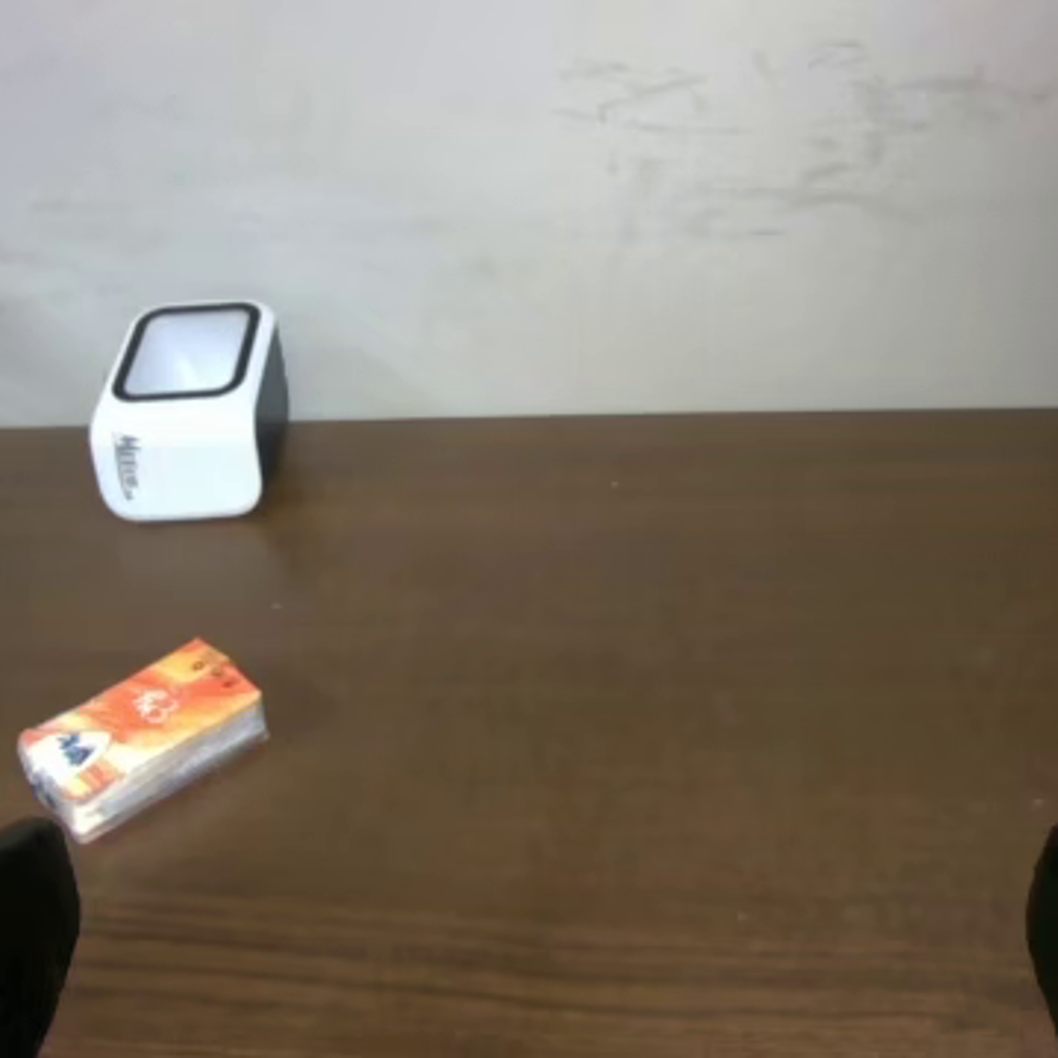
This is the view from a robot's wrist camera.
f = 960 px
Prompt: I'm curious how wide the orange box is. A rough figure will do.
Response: 46 mm.

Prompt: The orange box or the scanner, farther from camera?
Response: The scanner.

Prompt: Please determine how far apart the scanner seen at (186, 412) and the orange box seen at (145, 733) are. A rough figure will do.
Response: 224 mm.

